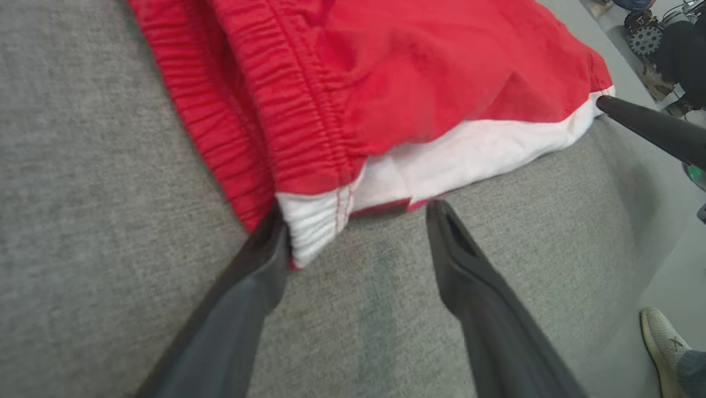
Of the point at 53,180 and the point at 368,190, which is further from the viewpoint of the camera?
the point at 368,190

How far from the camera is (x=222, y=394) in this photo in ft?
0.201

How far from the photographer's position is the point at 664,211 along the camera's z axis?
0.969 feet

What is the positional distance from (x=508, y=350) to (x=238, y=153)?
0.259 ft

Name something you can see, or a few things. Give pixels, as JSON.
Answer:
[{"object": "pale sneaker", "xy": [665, 365]}]

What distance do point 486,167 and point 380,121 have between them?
0.069m

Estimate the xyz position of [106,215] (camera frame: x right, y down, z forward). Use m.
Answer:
(-0.057, 0.004, 0.077)

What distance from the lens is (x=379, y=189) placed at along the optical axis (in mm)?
110

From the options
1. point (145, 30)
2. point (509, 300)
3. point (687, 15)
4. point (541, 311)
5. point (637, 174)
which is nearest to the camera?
point (509, 300)

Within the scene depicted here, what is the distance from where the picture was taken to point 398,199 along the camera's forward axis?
0.378ft

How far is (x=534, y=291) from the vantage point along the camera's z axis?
0.503 ft

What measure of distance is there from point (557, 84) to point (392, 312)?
194mm

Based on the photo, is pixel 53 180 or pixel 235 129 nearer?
pixel 53 180

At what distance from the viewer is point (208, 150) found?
9.3cm

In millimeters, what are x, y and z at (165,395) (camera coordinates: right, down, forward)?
(-31, 32, 55)

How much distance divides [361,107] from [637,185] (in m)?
0.288

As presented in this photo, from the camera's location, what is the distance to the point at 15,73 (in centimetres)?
7.7

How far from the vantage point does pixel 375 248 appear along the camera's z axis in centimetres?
11.2
